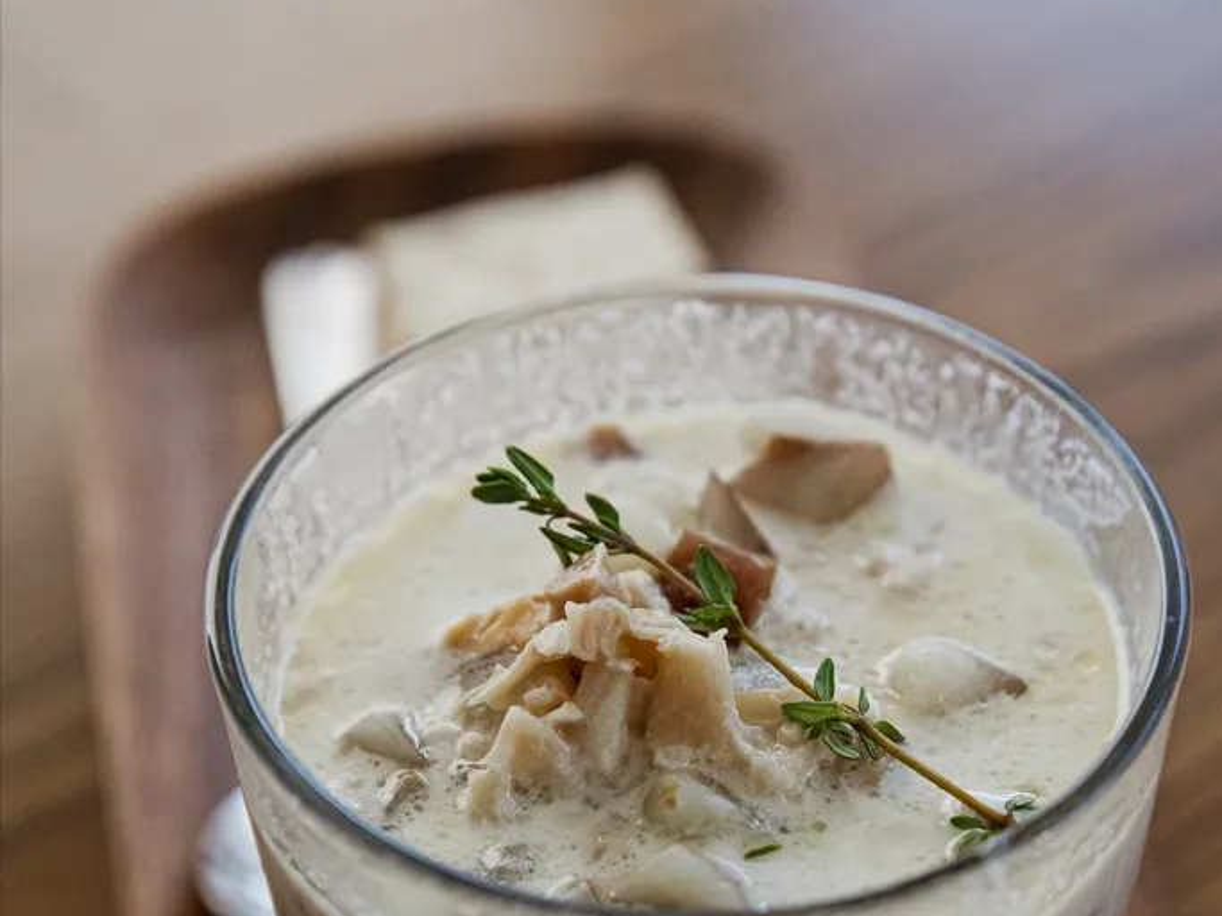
how far away is the thyme sprig from the camera in this shot
In m, please.
0.279 m.
how far away is the surface at [240, 217] from the camera in this shot
In m, please.
0.429 m.
how far away is the silver spoon from the camera in this shot
In m, please.
0.406 m.
